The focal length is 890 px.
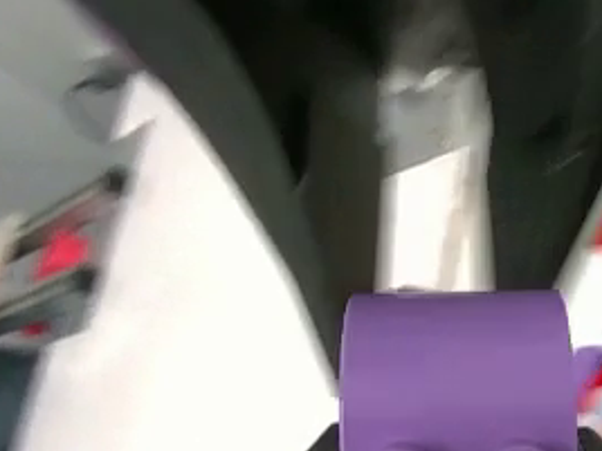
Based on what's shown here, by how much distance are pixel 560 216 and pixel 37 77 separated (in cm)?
148.9

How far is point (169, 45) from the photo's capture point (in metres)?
0.15

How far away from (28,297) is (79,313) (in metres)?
0.15

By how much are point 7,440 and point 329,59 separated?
1024mm

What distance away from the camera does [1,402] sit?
1120 millimetres

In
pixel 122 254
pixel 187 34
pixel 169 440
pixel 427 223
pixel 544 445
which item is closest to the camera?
pixel 544 445

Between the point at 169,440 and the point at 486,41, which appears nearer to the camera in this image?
the point at 486,41

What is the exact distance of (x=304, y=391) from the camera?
1.759 ft

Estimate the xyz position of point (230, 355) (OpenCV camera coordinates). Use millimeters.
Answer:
(-48, 92, 635)

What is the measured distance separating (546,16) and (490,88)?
0.060 ft

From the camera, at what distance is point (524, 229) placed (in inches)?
6.12

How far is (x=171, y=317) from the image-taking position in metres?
0.75

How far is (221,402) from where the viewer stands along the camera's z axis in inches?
24.38

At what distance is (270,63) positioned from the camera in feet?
0.52

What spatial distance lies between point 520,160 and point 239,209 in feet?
1.90

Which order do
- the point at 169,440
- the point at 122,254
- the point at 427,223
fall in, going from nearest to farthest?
the point at 427,223 < the point at 169,440 < the point at 122,254

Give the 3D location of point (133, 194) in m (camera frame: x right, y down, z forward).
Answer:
(-0.163, -0.029, 0.946)

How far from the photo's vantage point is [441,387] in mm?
115

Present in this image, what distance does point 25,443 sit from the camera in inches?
36.28

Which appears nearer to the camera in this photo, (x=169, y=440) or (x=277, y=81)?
(x=277, y=81)

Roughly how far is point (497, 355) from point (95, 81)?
57.10 inches

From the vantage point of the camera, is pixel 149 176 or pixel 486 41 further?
pixel 149 176

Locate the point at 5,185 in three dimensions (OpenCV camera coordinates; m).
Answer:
(-0.560, -0.071, 1.873)
